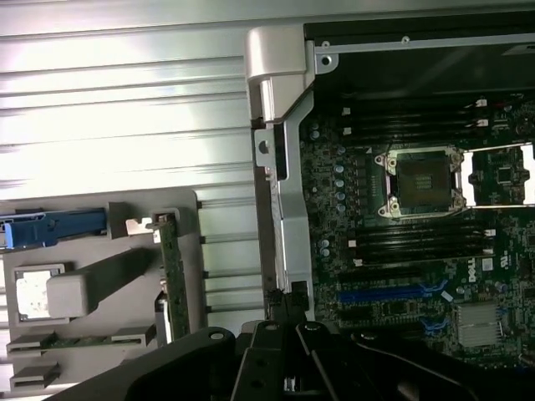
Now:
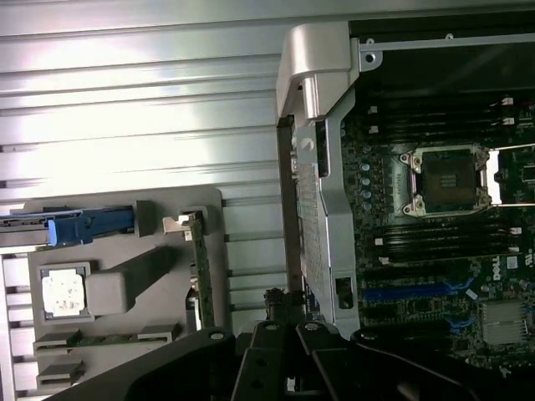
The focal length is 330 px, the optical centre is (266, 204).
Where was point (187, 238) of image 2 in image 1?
[156, 240]
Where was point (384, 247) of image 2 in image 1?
[357, 249]
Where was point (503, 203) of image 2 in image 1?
[478, 205]
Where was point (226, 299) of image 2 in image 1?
[202, 301]
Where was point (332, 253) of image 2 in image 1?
[287, 256]
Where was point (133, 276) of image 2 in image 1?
[96, 279]
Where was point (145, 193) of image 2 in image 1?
[120, 195]
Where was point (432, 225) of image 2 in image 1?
[407, 226]
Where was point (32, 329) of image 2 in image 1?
[7, 331]
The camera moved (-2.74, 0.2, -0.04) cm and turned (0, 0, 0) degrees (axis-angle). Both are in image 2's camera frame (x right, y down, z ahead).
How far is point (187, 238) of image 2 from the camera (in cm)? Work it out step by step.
Same point in image 1: (156, 240)
Lens distortion: small
With the camera's turn undone = (156, 240) rotated by (0, 0, 0) degrees = (156, 240)
Disparity in x = 156 − 187 = -31 px
Pixels from centre = 156 − 266 = -110 px
Depth = (focal length × move right − pixels from centre × move ahead) / disparity = (330 × (-2.74) − (-110) × (-0.04)) / (-31) = (-904.2 − 4.4) / (-31) = -908.6 / (-31) = 29.3 cm
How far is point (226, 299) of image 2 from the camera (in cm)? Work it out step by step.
Same point in image 1: (202, 301)
Lens distortion: small
With the camera's turn undone = (202, 301) rotated by (0, 0, 0) degrees = (202, 301)
Disparity in x = 202 − 226 = -24 px
Pixels from centre = 202 − 266 = -64 px
Depth = (focal length × move right − pixels from centre × move ahead) / disparity = (330 × (-2.74) − (-64) × (-0.04)) / (-24) = (-904.2 − 2.56) / (-24) = -906.76 / (-24) = 37.8 cm
